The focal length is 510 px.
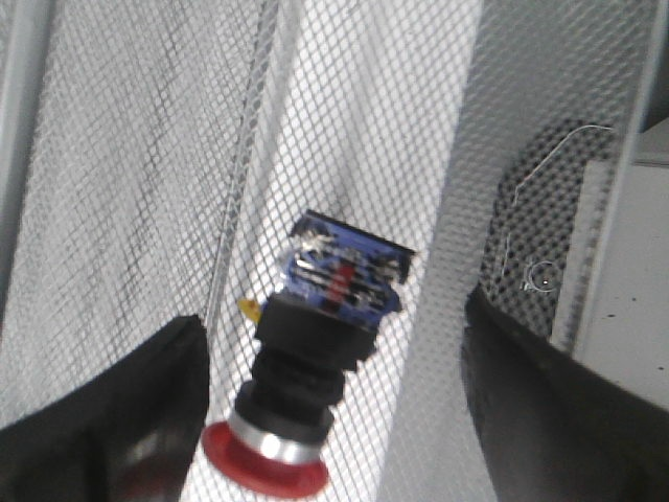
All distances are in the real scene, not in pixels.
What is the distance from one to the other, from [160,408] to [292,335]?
0.05 meters

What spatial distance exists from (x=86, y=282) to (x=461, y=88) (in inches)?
8.28

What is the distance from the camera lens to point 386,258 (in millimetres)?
138

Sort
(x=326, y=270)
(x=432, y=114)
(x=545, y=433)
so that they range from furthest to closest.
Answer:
(x=432, y=114) → (x=326, y=270) → (x=545, y=433)

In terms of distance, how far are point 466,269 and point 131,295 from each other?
170 mm

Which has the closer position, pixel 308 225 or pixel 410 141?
pixel 308 225

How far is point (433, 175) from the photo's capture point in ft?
0.83

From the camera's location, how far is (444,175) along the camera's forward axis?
25.3cm

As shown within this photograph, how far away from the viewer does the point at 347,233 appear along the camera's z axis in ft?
0.45

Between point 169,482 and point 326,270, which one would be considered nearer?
point 169,482

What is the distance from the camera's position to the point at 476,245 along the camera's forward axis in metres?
0.26

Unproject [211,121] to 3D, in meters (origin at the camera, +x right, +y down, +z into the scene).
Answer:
(-0.061, -0.052, 0.255)

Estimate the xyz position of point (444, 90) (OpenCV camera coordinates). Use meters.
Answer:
(0.053, -0.067, 0.251)

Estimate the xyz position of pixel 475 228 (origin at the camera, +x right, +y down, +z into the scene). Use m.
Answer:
(0.070, 0.000, 0.259)

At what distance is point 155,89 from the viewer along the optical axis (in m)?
0.25

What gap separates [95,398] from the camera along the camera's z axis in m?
0.07

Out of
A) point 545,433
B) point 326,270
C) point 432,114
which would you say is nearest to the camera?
point 545,433

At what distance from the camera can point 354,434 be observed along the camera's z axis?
26.4 cm

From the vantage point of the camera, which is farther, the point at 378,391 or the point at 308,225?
the point at 378,391

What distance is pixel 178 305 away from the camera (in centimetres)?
25.9

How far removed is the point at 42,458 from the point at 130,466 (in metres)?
0.02

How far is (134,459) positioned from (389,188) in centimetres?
19.3

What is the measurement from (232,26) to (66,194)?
0.12 m
